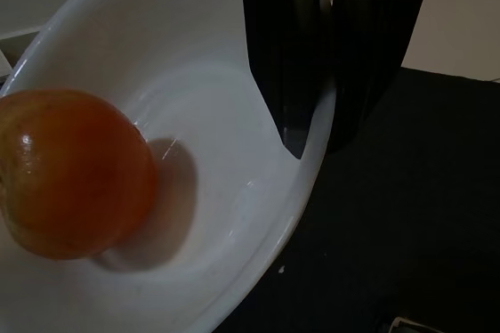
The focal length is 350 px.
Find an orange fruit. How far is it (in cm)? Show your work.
Location: (75, 174)
Edge pixels: (79, 91), (79, 257)
Size in the image = 257 - 91 = 166 px
Physical size ≈ 6.2 cm
Distance from the camera = focal length * physical size / size in the image = 350 * 6.2 / 166 = 13.1 cm
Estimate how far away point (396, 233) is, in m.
0.396
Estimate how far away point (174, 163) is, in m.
0.153
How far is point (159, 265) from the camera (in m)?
0.140
